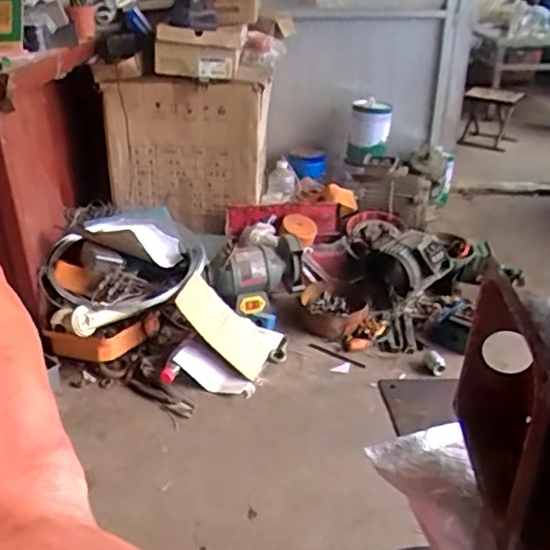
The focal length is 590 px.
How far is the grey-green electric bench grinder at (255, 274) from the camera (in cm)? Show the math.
Edges: (216, 291), (303, 250)
Physical size: about 28.4 cm
Apparent size = sqrt((303 - 216)^2 + (291 - 250)^2) = 96 px
Depth = focal length * physical size / apparent size = 590 * 28.4 / 96 = 174.5 cm
